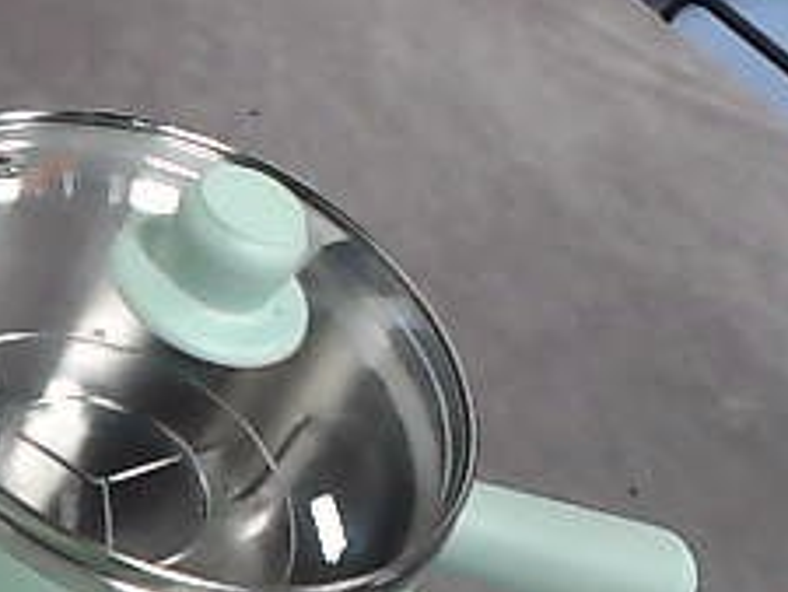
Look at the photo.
Camera-to-lid knob range?
A. 352 mm
B. 196 mm
C. 109 mm
A
Quick check: width of the lid knob?
A. 62 mm
B. 43 mm
C. 30 mm
D. 21 mm
B
